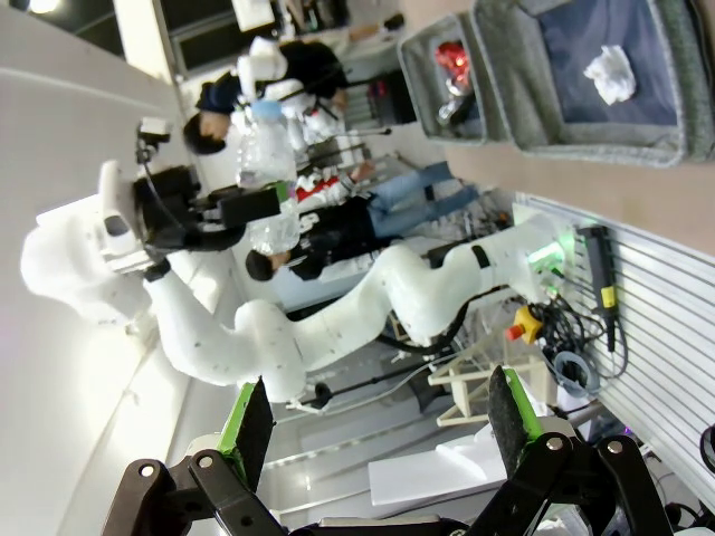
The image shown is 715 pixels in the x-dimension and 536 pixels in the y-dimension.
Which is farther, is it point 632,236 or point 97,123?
point 97,123

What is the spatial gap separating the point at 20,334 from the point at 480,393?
101.87 inches

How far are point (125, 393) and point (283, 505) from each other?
5.219 feet

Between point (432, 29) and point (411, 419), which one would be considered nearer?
point (432, 29)

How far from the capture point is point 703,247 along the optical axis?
31.4 cm

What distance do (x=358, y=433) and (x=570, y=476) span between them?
384.4cm

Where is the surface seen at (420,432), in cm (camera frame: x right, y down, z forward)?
(58.2, 139.4, 349.1)

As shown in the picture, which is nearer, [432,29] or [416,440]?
[432,29]

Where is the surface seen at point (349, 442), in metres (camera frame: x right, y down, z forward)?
(-0.063, 1.515, 3.572)

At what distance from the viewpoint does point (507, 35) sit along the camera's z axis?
1.496 feet

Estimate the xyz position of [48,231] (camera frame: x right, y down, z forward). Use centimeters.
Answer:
(-34.2, -5.2, 36.3)

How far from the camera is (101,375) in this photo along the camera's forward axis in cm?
204.6

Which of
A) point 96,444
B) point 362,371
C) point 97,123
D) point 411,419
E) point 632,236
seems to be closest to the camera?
point 632,236

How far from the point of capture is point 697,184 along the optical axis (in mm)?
298

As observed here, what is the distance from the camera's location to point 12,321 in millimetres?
1420

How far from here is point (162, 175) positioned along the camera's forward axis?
14.83 inches

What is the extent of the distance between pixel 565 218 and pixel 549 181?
245mm

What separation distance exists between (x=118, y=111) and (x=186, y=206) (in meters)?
3.910

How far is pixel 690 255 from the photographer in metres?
0.463

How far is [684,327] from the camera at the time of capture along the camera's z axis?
0.508 metres

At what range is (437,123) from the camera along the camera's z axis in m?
0.825

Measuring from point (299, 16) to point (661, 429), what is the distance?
17.626ft

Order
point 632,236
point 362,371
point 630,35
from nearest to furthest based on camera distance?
1. point 630,35
2. point 632,236
3. point 362,371
